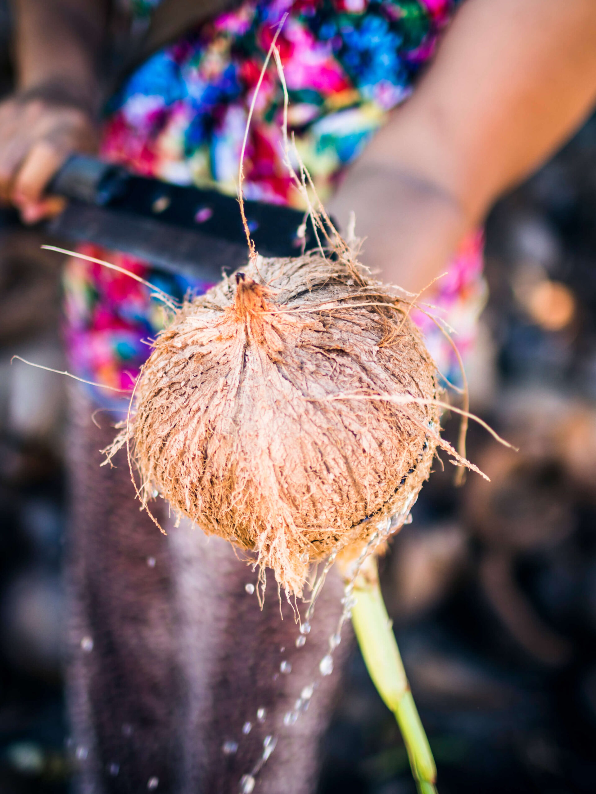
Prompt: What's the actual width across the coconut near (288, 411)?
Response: 11.5 cm

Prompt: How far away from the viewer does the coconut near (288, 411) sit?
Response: 24.9 cm

